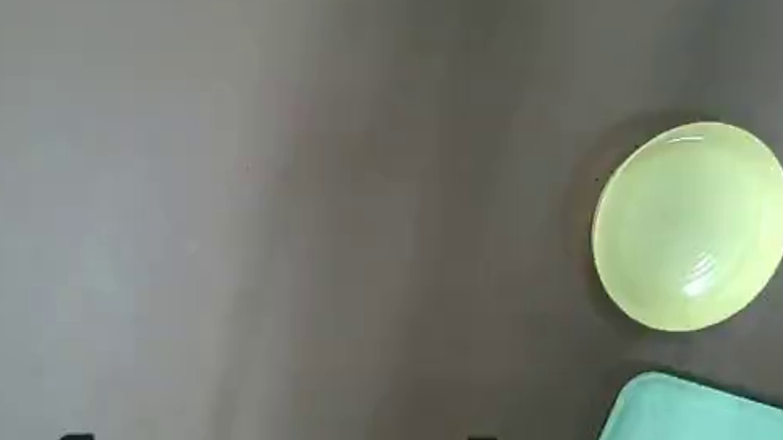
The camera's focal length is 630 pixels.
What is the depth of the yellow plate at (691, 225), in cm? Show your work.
True span ≈ 18.6 cm
Edges: (615, 303), (769, 148)
Span in the image = √((769 − 615)² + (303 − 148)²) = 218 px
Distance from the camera = focal length × true span ÷ span in the image = 630 × 18.6 ÷ 218 = 53.8 cm
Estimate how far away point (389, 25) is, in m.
0.499
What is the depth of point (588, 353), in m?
0.577
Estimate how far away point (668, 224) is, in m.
0.556
